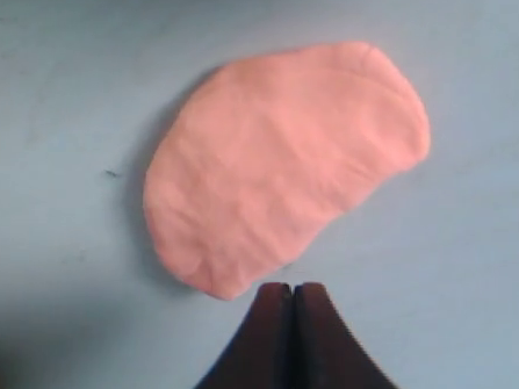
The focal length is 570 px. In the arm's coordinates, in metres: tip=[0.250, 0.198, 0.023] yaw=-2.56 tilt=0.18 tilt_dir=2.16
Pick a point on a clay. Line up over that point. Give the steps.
Clay: at (287, 137)
Spot straight below the gripper: (292, 251)
Error right in the image ≈ -0.002 m
Error up in the image ≈ 0.030 m
Image right, in the arm's axes = (cos(yaw), sin(yaw)) = (cos(-2.56), sin(-2.56)) = (-0.836, -0.549)
Image up, in the arm's axes = (-sin(yaw), cos(yaw)) = (0.549, -0.836)
Move = error right × image right + error up × image up = -0.002 × (-0.836, -0.549) + 0.030 × (0.549, -0.836) = (0.018, -0.024) m
Target = tip + move = (0.250, 0.198) + (0.018, -0.024) = (0.268, 0.174) m
Distance to move = √(0.018² + (-0.024)²) = 0.030 m
Already lined up (within 0.02 m)? 0.030 ≥ 0.02, so no
